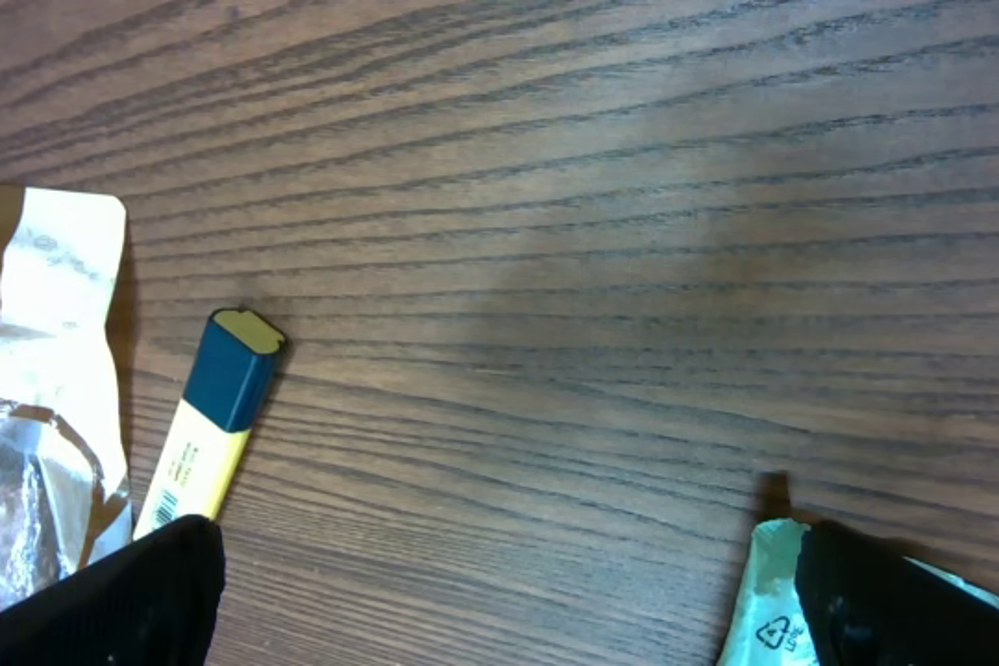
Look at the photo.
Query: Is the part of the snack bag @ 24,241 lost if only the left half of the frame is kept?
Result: No.
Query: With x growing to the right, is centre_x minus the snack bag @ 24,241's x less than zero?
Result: No.
